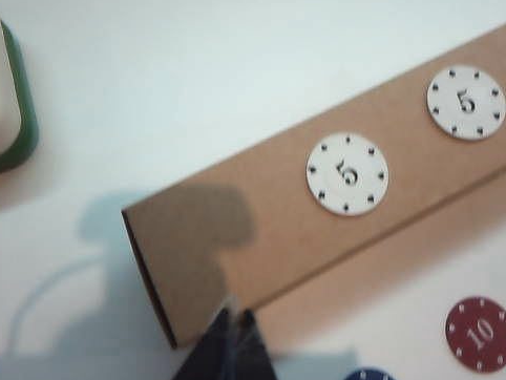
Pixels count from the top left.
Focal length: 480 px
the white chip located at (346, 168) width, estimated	38 millimeters
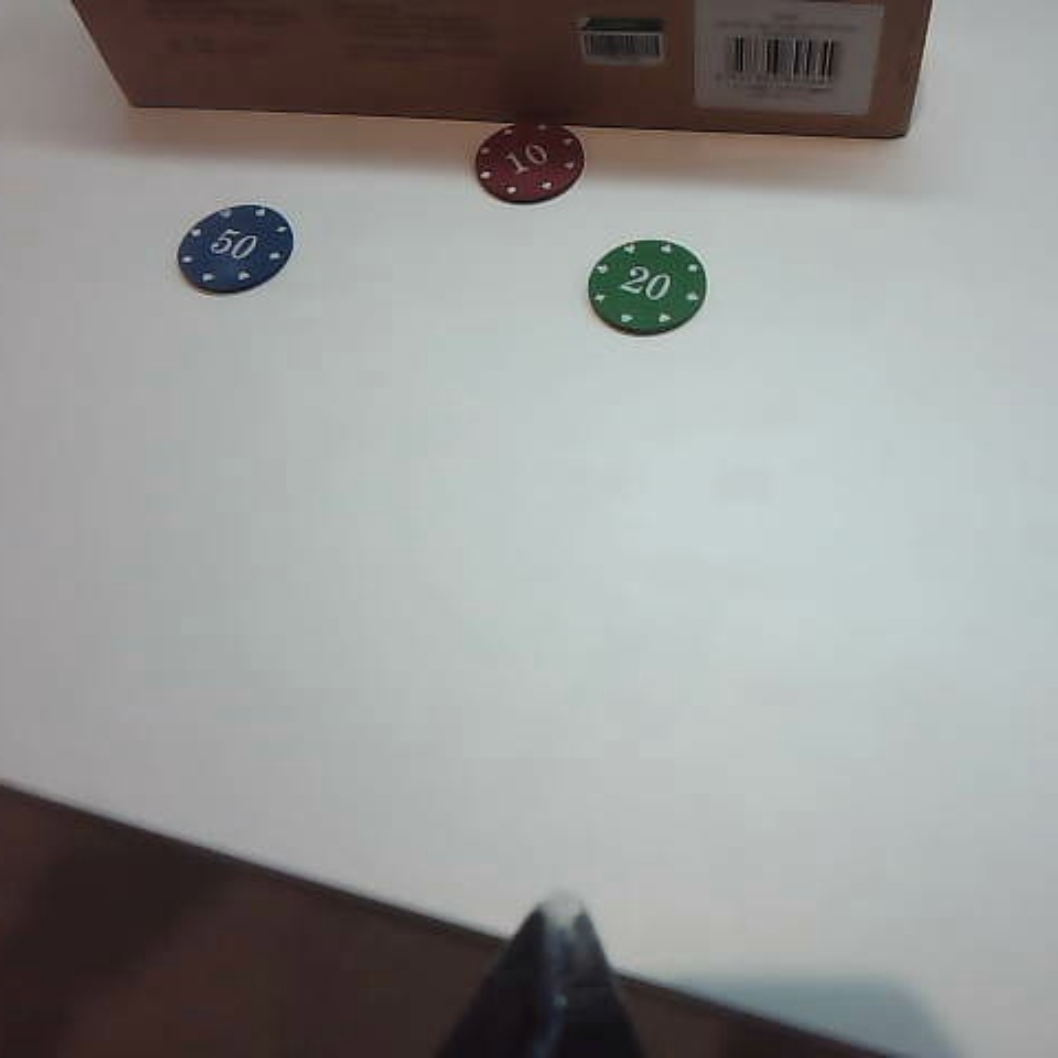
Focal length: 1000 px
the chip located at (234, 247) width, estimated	39 millimeters
